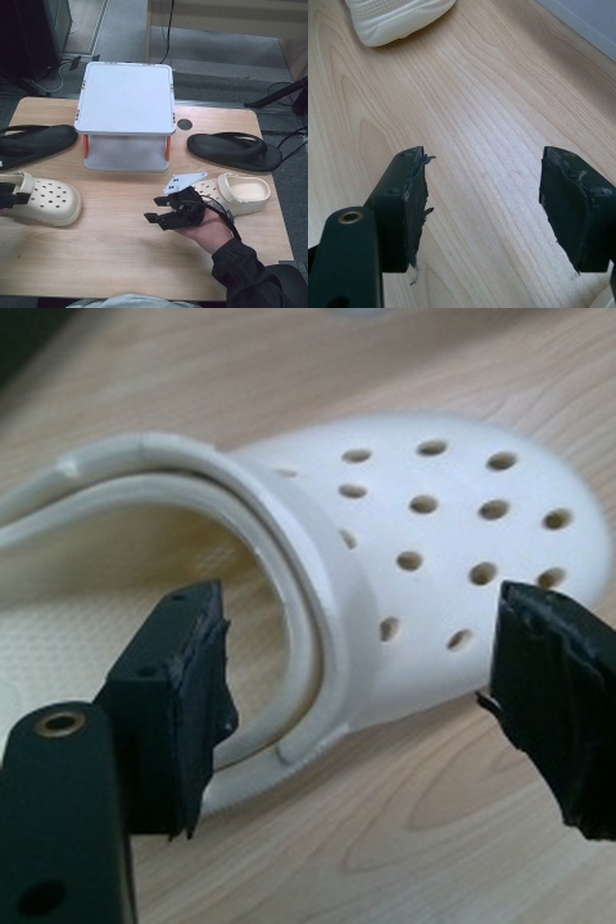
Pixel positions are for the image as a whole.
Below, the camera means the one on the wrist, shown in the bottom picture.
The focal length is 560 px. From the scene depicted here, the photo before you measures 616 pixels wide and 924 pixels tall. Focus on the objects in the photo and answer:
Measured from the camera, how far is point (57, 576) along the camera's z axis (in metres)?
0.194

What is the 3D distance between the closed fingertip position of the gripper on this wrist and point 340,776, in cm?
9.9

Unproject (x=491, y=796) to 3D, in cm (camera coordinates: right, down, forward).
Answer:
(6.8, 6.7, 20.7)

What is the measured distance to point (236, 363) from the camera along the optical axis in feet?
0.768

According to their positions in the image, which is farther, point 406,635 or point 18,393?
point 18,393

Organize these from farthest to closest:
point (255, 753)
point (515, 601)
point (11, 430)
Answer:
point (11, 430) → point (255, 753) → point (515, 601)

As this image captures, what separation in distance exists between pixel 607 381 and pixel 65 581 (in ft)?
0.858

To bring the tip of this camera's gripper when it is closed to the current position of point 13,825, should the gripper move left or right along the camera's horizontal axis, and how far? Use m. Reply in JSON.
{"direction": "left", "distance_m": 0.038}

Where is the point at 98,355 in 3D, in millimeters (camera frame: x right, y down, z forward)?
(-85, -105, 224)

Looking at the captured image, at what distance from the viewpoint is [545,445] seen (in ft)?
0.825

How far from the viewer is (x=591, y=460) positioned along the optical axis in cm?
25.4

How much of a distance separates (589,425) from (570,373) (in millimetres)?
28

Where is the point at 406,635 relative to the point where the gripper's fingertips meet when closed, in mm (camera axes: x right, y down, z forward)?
(24, -1, 71)

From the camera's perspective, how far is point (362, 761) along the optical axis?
20.2cm

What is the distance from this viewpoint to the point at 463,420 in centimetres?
22.7

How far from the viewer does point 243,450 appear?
8.53 inches

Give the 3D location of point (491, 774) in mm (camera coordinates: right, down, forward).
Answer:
(69, 59, 209)

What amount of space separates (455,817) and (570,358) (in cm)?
22.1

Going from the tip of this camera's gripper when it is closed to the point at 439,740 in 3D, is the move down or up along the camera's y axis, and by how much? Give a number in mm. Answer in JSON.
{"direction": "down", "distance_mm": 39}

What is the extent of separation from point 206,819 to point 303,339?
0.200 meters

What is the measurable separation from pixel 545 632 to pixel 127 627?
151 mm

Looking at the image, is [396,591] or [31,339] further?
[31,339]

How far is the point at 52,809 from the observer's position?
5.7 centimetres

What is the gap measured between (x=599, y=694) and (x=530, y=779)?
153mm

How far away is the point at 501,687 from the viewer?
0.103 metres

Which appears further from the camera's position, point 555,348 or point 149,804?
point 555,348

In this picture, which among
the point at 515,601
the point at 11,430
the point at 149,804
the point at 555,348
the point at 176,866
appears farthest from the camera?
the point at 555,348
